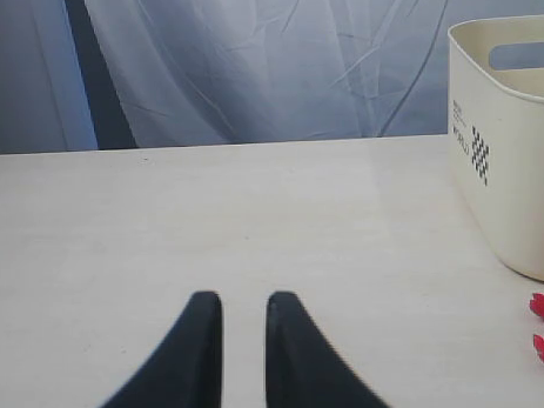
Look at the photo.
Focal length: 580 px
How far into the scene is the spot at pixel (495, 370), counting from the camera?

36.9 cm.

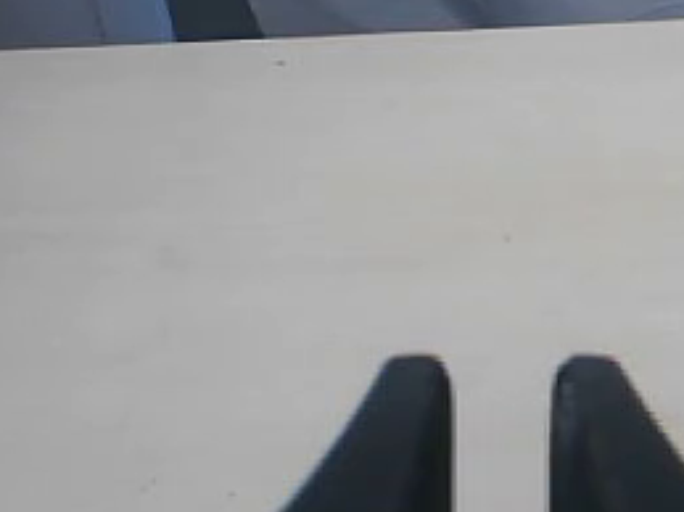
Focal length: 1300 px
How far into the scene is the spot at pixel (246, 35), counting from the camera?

105.3 cm.

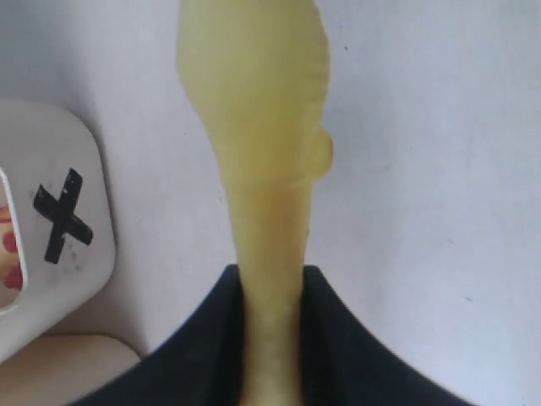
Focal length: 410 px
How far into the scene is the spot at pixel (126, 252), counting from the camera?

32.6 cm.

